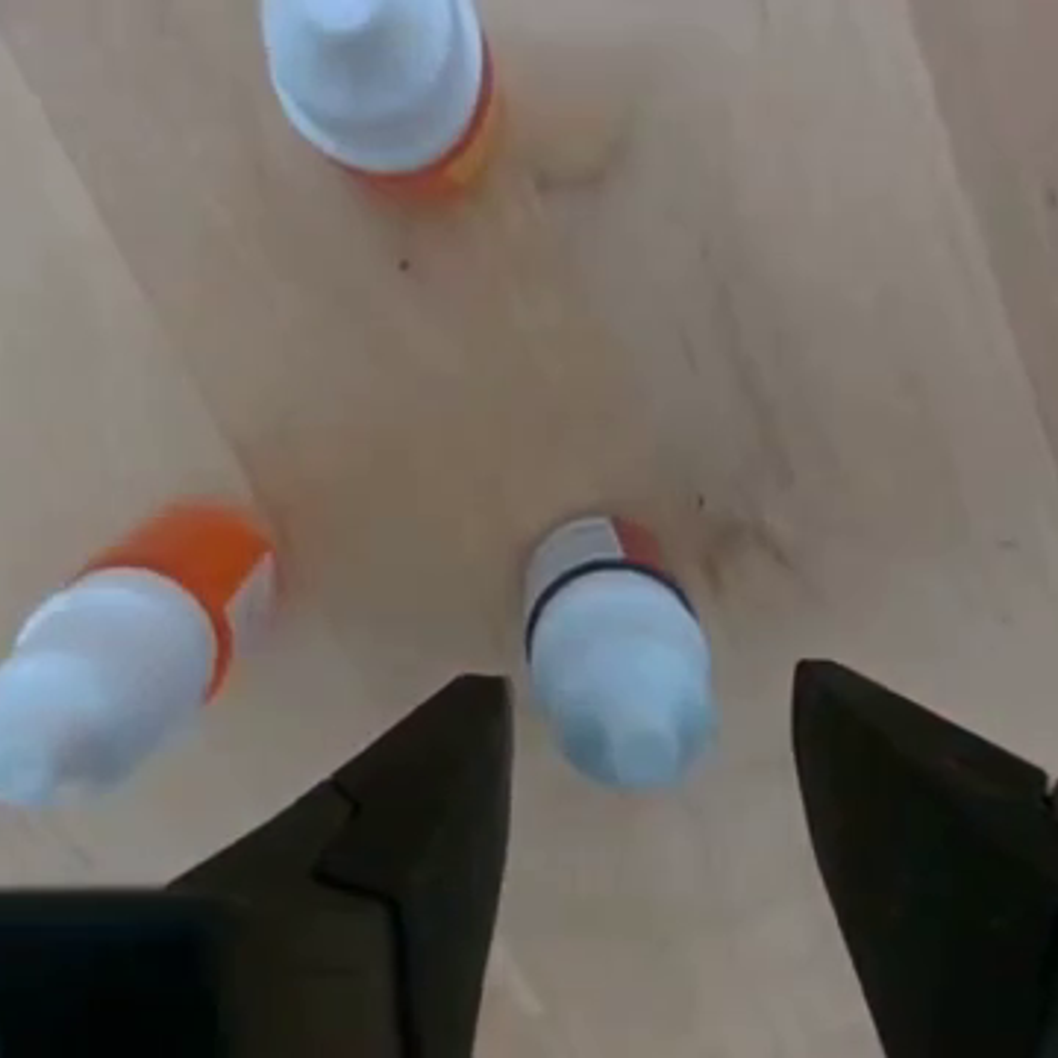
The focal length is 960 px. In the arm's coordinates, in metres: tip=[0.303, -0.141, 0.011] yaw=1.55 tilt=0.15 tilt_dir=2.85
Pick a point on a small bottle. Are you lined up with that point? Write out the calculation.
Small bottle: at (615, 648)
Spot straight below the gripper: (656, 695)
Offset right in the image ≈ -0.007 m
Offset up in the image ≈ 0.014 m
Image right, in the arm's axes = (cos(yaw), sin(yaw)) = (cos(1.55), sin(1.55)) = (0.021, 1.000)
Image up, in the arm's axes = (-sin(yaw), cos(yaw)) = (-1.000, 0.021)
Move = offset right * image right + offset up * image up = -0.007 * (0.021, 1.000) + 0.014 * (-1.000, 0.021) = (-0.014, -0.007) m
Target = tip + move = (0.303, -0.141) + (-0.014, -0.007) = (0.289, -0.148) m
Distance to move = sqrt((-0.014)^2 + (-0.007)^2) = 0.016 m
Lined up (within 0.02 m)? 0.016 < 0.02, so yes
